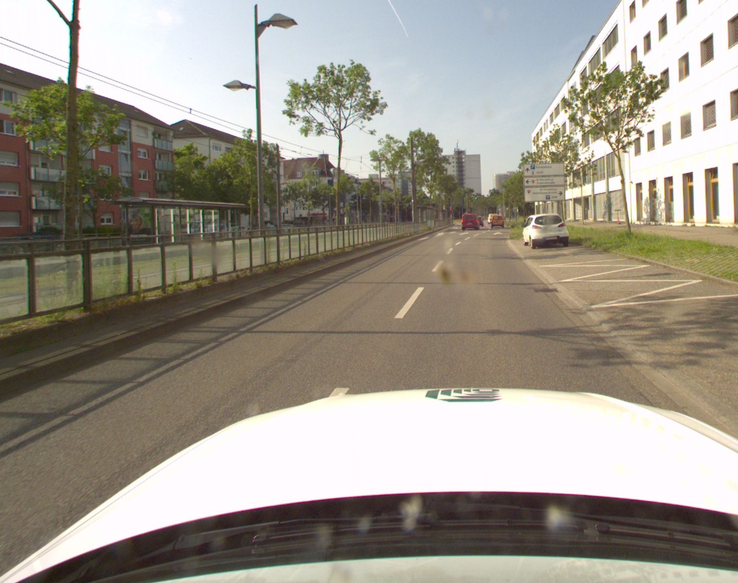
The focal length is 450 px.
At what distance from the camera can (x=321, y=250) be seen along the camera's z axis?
15067 mm

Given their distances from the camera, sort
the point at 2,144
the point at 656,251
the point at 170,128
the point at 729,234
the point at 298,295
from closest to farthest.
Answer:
the point at 298,295
the point at 656,251
the point at 729,234
the point at 2,144
the point at 170,128

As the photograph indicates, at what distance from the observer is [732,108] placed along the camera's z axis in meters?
17.8

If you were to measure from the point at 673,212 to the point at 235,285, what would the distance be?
92.9 feet

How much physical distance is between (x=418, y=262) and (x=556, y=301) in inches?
303

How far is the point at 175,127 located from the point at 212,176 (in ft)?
43.2

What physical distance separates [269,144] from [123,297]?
95.0ft

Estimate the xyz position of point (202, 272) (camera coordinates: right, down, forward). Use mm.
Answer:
(-2901, -396, 8972)

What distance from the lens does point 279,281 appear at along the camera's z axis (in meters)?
10.8

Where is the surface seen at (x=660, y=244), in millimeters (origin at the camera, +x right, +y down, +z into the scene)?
(9806, -1454, 13643)

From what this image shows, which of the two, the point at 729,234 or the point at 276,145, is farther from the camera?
the point at 276,145

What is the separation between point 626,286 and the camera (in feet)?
27.5

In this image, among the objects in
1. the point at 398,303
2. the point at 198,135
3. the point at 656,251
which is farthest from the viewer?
the point at 198,135

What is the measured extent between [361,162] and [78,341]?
3452 centimetres

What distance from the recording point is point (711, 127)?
65.0ft

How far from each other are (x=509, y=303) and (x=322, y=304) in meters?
3.33

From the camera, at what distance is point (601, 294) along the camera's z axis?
7924mm

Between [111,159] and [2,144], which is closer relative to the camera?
[2,144]

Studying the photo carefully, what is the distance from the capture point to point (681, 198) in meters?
24.0

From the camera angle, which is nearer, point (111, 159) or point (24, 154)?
point (24, 154)

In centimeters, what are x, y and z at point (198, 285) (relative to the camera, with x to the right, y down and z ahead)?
(-292, -17, 890)

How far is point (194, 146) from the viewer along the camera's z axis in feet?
237

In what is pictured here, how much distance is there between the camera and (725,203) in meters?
19.4
